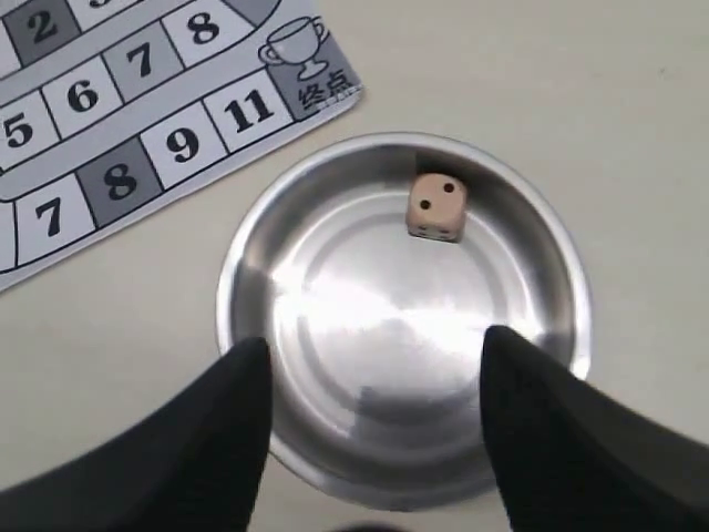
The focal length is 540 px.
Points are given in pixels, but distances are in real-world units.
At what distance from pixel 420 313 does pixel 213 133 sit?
171mm

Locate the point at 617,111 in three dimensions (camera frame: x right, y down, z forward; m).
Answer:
(0.152, -0.076, 0.316)

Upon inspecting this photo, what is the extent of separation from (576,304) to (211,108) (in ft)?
0.802

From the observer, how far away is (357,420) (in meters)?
0.288

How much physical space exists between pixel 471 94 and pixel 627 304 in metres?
0.148

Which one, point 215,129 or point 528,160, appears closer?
point 528,160

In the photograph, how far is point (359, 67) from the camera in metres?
0.344

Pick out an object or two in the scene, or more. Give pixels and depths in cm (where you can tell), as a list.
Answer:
- steel bowl [249, 333]
- numbered board [134, 144]: 34.9 cm
- tan die [438, 206]: 28.3 cm

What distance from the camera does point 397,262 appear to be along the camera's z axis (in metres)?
0.309

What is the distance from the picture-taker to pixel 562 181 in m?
0.310

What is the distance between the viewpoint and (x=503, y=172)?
270mm

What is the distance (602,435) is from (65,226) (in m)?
0.342

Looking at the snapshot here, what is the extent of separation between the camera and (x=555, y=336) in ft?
0.889

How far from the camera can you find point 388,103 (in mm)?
335

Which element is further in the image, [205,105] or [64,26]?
[64,26]

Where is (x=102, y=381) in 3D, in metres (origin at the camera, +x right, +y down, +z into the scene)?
(-0.143, 0.079, 0.314)

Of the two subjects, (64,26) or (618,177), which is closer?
(618,177)

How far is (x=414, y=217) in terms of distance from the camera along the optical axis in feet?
0.939
